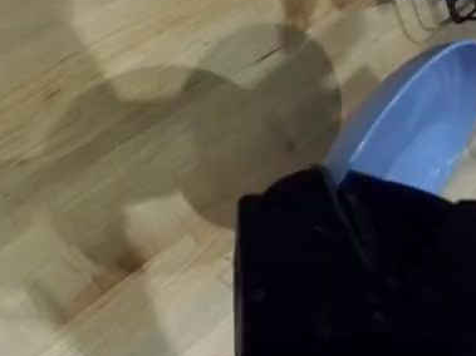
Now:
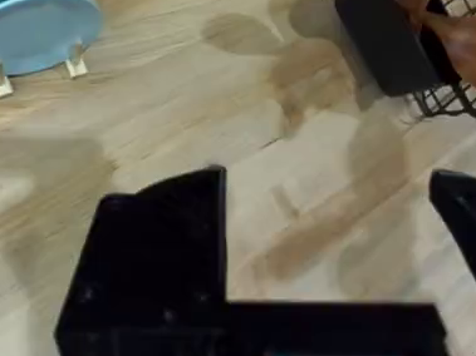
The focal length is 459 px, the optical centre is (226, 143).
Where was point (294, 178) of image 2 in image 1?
[293, 103]
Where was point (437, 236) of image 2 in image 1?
hidden
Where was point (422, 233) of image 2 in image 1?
hidden
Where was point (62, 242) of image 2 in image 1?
out of view
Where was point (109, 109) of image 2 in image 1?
[38, 4]
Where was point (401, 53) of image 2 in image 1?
out of view
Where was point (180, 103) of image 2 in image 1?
out of view
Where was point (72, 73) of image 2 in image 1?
out of view
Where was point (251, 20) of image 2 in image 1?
out of view
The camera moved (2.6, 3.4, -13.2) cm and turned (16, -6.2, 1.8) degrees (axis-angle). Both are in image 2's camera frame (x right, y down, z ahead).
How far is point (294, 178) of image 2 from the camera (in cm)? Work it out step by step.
In image 1: (293, 103)
Lens distortion: small
Corrected for the turn = (293, 103) rotated by (-16, 6.2, -1.8) degrees = (347, 230)
Parallax in x = 347 - 294 = 53 px
Pixels from centre = 347 - 226 = 121 px
Depth = (focal length * move right - pixels from centre * move ahead) / parallax = (459 * 2.6 - 121 * (-13.2)) / 53 = (1193.4 - (-1597.2)) / 53 = 2790.6 / 53 = 52.7 cm
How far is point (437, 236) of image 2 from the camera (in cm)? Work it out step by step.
In image 1: hidden, so can't triangulate
Estimated depth ≈ 59.7 cm
